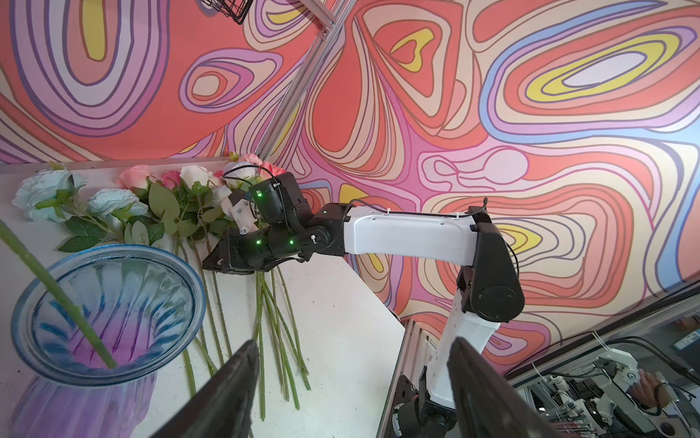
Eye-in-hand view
Would a 150 mm advance of the TCP along its approach vector fall short of the green stem @ (93, 341)? Reply YES or NO. NO
Camera view: the green stem @ (93, 341) left or right of the gripper? Left
